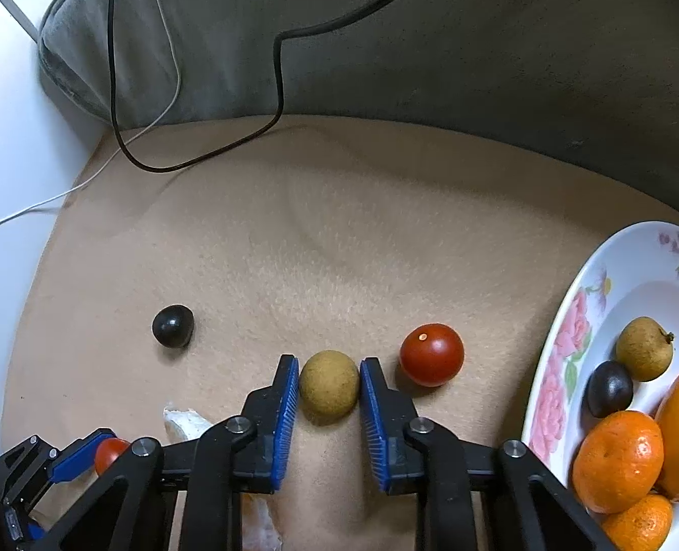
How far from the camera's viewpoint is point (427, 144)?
164 millimetres

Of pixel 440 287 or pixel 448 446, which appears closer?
pixel 448 446

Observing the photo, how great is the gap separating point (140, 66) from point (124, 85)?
0.044 metres

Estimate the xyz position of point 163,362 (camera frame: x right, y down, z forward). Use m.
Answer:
(-0.099, 0.049, 0.151)

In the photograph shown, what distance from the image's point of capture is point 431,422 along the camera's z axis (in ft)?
0.253

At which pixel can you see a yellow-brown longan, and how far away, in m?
(328, 386), 0.110 m

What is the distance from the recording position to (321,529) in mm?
101

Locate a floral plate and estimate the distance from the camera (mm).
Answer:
(570,353), 87 mm

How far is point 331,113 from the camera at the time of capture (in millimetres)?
192

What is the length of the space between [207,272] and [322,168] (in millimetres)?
89

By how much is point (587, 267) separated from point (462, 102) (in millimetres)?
109

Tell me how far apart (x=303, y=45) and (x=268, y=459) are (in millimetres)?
193

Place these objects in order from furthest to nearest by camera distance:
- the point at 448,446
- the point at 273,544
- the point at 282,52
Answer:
the point at 282,52, the point at 273,544, the point at 448,446

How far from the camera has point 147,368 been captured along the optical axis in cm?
15.2

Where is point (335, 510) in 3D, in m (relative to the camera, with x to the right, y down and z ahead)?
(-0.001, 0.099, 0.104)

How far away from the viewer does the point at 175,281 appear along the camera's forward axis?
0.170 m

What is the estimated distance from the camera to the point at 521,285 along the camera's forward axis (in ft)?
0.403

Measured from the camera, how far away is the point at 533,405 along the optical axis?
79mm

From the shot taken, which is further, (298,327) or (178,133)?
(178,133)
